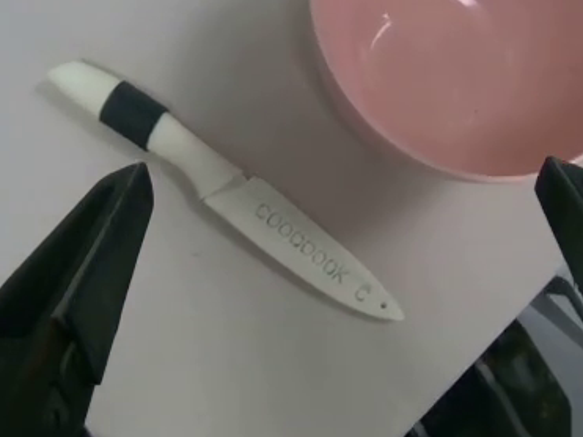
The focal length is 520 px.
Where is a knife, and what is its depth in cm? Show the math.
Pixel: (234, 195)
Edges: (67, 63), (397, 320)
Span in pixels = sqrt((397 - 67)^2 + (320 - 63)^2) = 418 px
Real span ≈ 20.3 cm
Depth = focal length * real span / span in pixels = 520 * 20.3 / 418 = 25.3 cm
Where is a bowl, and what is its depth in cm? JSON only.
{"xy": [476, 38], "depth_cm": 27.8}
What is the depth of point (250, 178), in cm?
25.5
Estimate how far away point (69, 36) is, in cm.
26.1
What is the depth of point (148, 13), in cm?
26.9
